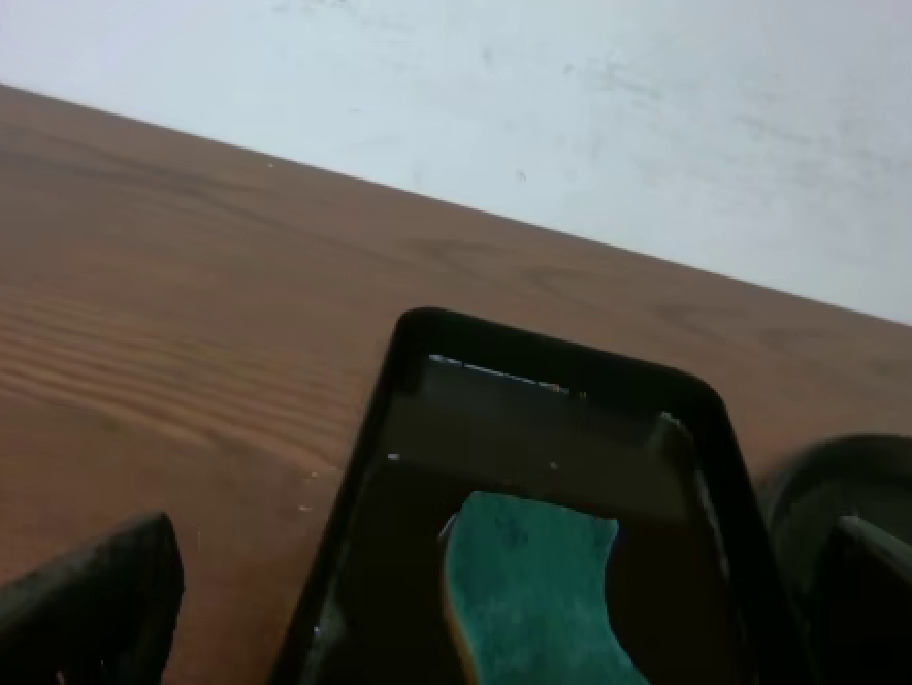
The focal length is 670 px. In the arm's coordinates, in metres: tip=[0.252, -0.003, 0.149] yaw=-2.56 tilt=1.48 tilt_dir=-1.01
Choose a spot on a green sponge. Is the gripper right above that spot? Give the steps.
Green sponge: pixel (529, 547)
Going straight down, the gripper lands: below the picture
Gap right in the picture ~ 0.047 m
Gap up in the picture ~ 0.114 m
Picture right, in the arm's axes = (cos(yaw), sin(yaw)) = (cos(-2.56), sin(-2.56)) = (-0.836, -0.549)
Picture up, in the arm's axes = (-sin(yaw), cos(yaw)) = (0.549, -0.836)
Move = gap right * picture right + gap up * picture up = 0.047 * (-0.836, -0.549) + 0.114 * (0.549, -0.836) = (0.023, -0.121) m
Goal = tip + move = (0.252, -0.003) + (0.023, -0.121) = (0.275, -0.124) m
Length of the move = sqrt(0.023**2 + (-0.121)**2) = 0.123 m
Lined up (within 0.02 m)? 0.123 >= 0.02, so no
